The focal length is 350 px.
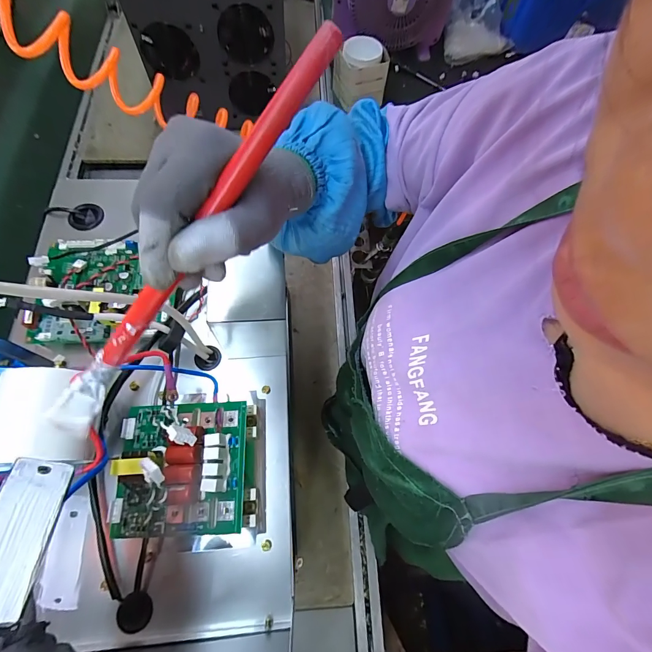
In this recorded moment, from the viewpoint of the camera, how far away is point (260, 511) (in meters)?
0.35

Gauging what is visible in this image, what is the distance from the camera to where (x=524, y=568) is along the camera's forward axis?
18.2 centimetres

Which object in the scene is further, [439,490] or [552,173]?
[439,490]

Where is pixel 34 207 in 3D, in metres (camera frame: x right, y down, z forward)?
(-0.667, -0.271, 0.808)

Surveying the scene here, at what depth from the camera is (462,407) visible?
21.3 cm

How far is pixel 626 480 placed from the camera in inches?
5.92

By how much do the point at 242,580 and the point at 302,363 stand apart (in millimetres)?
403

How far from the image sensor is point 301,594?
56.1 cm

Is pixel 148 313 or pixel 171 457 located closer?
pixel 148 313

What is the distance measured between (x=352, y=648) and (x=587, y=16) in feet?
5.18

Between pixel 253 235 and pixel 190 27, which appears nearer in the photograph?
pixel 253 235

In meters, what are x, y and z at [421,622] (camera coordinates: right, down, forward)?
(0.227, 0.702, 0.837)

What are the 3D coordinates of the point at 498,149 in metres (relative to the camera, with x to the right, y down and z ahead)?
(0.108, -0.110, 0.221)

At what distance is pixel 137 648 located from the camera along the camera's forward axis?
0.30 metres

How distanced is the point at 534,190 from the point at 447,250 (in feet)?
0.20

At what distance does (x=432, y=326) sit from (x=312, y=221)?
0.13m

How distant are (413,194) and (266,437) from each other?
0.28 meters

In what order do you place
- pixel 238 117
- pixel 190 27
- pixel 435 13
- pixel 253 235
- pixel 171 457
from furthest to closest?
pixel 435 13 → pixel 238 117 → pixel 190 27 → pixel 171 457 → pixel 253 235

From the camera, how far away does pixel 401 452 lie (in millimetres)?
244

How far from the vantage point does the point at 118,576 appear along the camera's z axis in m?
0.32

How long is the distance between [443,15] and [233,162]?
1176 millimetres

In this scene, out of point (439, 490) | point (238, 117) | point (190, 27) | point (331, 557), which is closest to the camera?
point (439, 490)

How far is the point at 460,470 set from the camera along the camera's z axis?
212 millimetres
